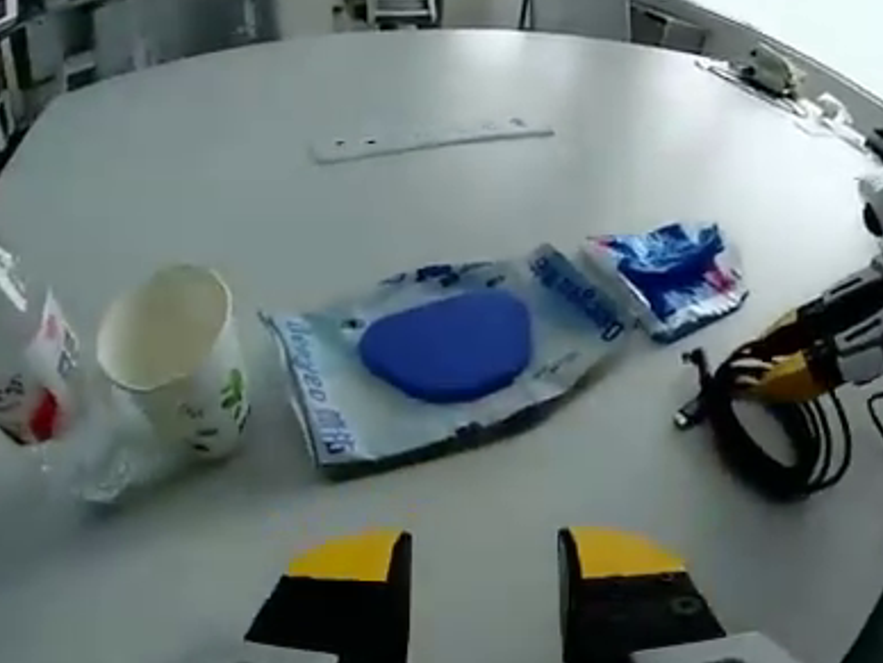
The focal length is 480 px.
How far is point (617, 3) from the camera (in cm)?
254.0
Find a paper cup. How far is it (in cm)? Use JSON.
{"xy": [169, 349], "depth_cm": 20.3}
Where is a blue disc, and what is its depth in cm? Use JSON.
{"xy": [463, 347], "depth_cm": 28.4}
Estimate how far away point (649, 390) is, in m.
0.293
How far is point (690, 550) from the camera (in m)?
0.218
